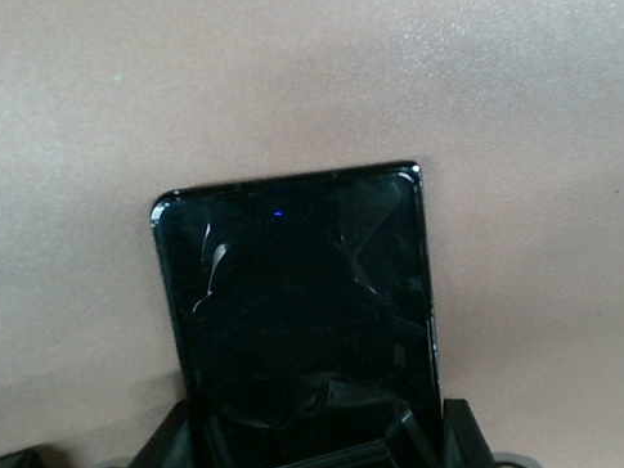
farther from lens, pixel (510, 397) or pixel (263, 358): pixel (510, 397)
measured distance pixel (510, 397) to pixel (263, 358) (centimeters): 8.4
depth to pixel (184, 459) (centimeters): 14.4
camera range to pixel (380, 318) (centimeters): 13.5
depth at pixel (22, 188) (centimeters): 13.5
estimated depth of pixel (396, 68) (centimeters): 13.4
lens-to-pixel (340, 376) distance (centimeters): 13.7
